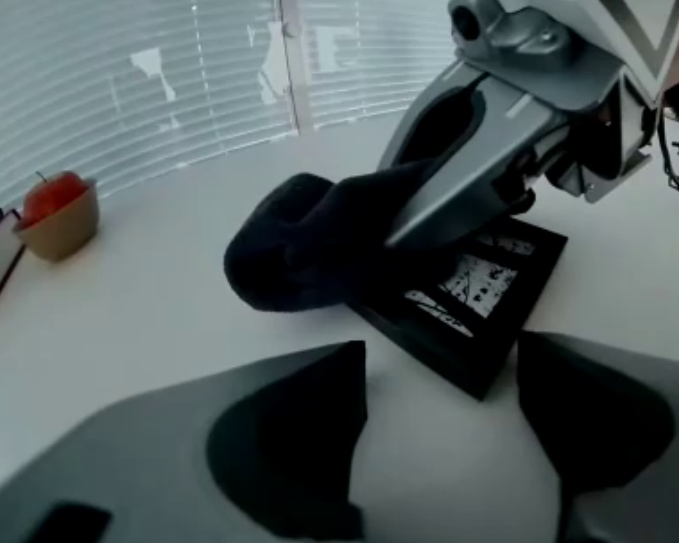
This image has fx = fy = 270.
distance camera to the spot at (572, 296) (centimetres):
12.1
distance camera to the spot at (524, 422) (centimetres):
9.0
distance camera to the spot at (613, 249) (centimetres):
13.2
distance camera to the spot at (412, 321) (centimetres):
13.0
distance camera to the spot at (588, 20) (centimetres):
4.2
distance camera to the spot at (592, 260) (centimetres):
13.2
lens-to-spot at (430, 61) distance (centimetres):
52.5
the spot at (524, 422) to the spot at (588, 20) straight line (centimetres):
16.4
